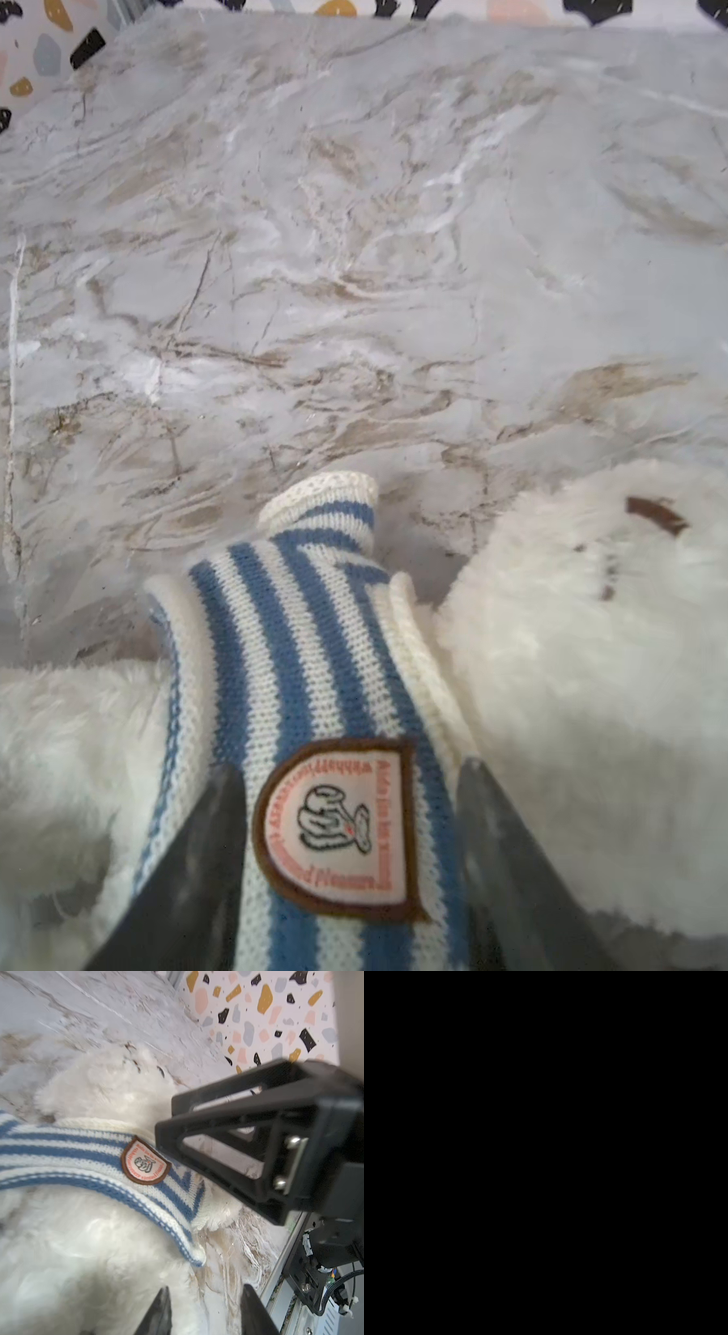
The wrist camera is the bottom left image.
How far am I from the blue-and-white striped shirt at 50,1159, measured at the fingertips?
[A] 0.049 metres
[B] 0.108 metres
[B] 0.108 metres
